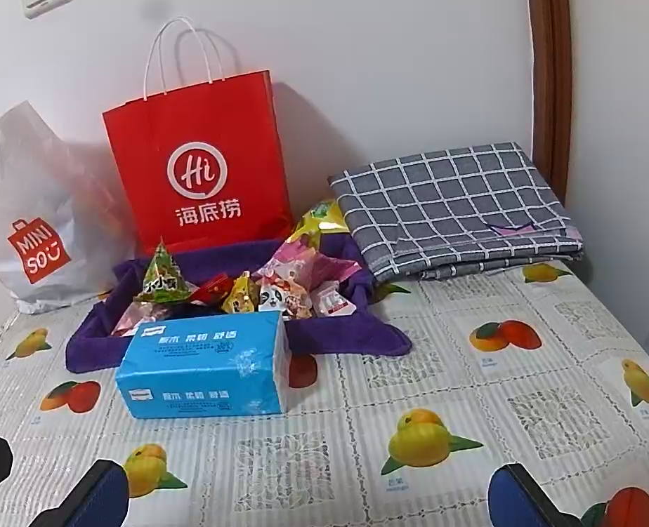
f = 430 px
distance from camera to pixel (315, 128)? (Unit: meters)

0.675 m.

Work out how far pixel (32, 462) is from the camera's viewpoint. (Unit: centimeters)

32.5 cm.

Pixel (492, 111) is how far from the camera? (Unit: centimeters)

68.4 cm.

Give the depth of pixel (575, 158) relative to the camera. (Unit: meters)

0.654 m.

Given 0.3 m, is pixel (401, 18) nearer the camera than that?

No.

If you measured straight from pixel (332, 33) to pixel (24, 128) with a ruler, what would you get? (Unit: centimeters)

46.5 cm.

